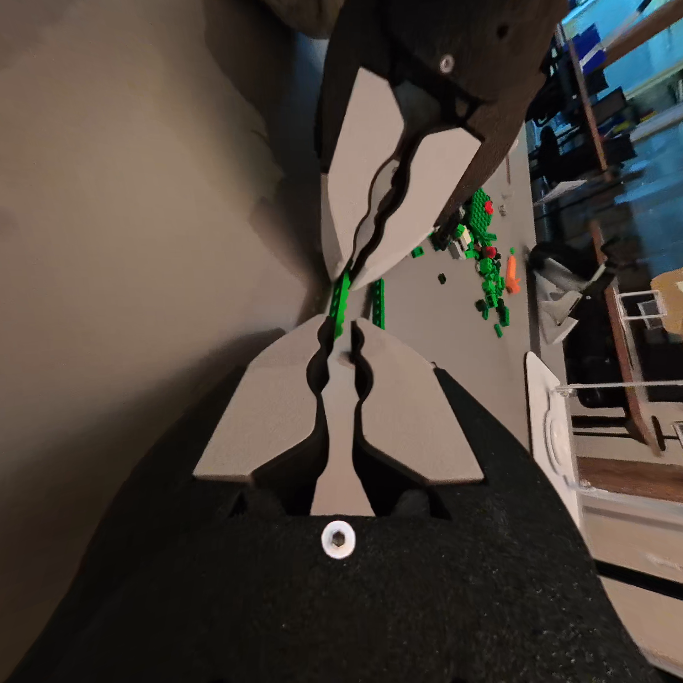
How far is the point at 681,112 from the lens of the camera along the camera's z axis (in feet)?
12.46

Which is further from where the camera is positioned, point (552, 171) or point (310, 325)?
point (552, 171)

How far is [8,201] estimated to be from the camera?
0.296 feet

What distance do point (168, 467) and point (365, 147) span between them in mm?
142

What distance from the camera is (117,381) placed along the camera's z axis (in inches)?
3.95

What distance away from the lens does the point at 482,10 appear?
109mm

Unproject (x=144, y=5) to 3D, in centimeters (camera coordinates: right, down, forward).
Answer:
(-9.0, -15.3, 13.1)

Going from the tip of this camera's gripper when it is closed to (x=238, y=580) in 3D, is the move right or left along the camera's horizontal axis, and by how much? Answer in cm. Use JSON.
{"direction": "left", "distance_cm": 1.6}

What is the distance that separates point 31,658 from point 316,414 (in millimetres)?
58

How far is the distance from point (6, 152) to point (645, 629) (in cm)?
410.2

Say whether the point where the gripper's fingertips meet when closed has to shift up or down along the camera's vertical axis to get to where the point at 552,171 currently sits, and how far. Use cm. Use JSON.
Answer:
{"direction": "up", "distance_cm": 162.7}

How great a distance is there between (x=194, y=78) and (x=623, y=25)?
13.175 ft

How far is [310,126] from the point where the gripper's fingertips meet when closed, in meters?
0.14

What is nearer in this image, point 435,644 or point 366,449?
point 435,644

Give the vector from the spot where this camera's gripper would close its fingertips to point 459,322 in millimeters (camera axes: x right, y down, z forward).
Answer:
(117, -10, 142)

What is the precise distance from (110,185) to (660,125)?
21.534ft

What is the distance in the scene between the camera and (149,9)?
0.13m

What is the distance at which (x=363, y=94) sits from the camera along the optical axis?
0.12 metres

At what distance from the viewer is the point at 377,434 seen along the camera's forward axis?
7.2 cm

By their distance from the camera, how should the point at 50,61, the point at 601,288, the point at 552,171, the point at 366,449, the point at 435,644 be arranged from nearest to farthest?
the point at 435,644 → the point at 366,449 → the point at 50,61 → the point at 601,288 → the point at 552,171

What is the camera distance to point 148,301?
11.1 cm

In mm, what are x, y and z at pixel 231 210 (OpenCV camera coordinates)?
(-54, -65, 142)

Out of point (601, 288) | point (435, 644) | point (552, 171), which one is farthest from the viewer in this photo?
point (552, 171)

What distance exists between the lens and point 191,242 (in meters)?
0.13

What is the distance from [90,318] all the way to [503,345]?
38.7 cm

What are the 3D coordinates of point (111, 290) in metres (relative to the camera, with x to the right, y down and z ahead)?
(-0.083, -0.019, 0.104)

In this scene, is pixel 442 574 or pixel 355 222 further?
pixel 355 222
